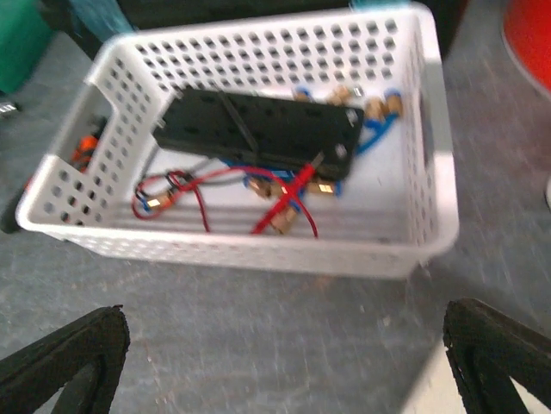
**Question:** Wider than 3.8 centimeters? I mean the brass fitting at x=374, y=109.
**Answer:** nope

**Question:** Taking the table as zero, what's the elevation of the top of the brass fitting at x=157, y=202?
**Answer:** approx. 1.5 centimeters

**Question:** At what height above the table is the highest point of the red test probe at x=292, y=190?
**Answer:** approx. 3.2 centimeters

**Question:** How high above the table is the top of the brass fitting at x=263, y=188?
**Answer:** approx. 1.6 centimeters

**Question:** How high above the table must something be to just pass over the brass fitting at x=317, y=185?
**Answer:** approx. 1.6 centimeters

